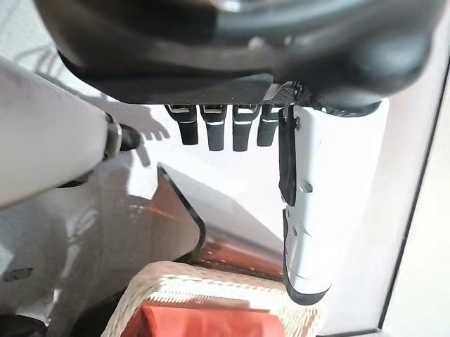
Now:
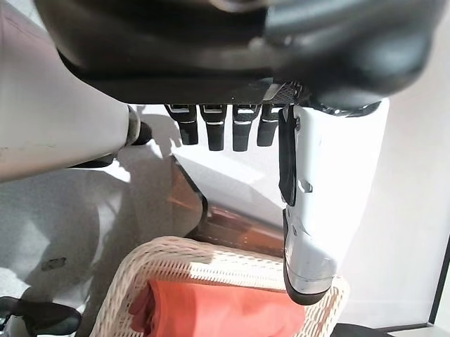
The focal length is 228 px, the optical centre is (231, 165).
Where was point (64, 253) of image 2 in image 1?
[31, 262]
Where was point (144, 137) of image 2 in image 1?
[131, 143]
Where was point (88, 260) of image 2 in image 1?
[58, 270]
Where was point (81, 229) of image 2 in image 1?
[52, 238]
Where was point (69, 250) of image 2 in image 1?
[36, 260]
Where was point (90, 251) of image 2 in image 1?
[60, 261]
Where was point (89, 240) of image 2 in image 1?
[60, 249]
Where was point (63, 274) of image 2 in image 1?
[28, 285]
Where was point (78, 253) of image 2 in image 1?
[47, 263]
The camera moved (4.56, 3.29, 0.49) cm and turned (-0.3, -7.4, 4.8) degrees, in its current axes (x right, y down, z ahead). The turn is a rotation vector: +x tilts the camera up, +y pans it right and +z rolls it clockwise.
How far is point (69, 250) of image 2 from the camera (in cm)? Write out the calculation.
In image 1: (36, 260)
Lens distortion: small
With the camera's turn undone = (36, 260) rotated by (0.3, 7.4, -4.8) degrees = (90, 263)
Shift in x = 90 - 69 = 21 px
Pixels from centre = 90 - 231 = -141 px
Depth = (focal length × move right - pixels from centre × move ahead) / shift = (228 × 4.56 - (-141) × 0.49) / 21 = (1039.68 - (-69.09)) / 21 = 1108.77 / 21 = 52.8 cm
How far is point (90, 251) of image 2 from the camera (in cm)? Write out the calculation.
In image 1: (60, 261)
Lens distortion: small
With the camera's turn undone = (60, 261) rotated by (0.3, 7.4, -4.8) degrees = (110, 264)
Shift in x = 110 - 90 = 20 px
Pixels from centre = 110 - 231 = -121 px
Depth = (focal length × move right - pixels from centre × move ahead) / shift = (228 × 4.56 - (-121) × 0.49) / 20 = (1039.68 - (-59.29)) / 20 = 1098.97 / 20 = 54.9 cm
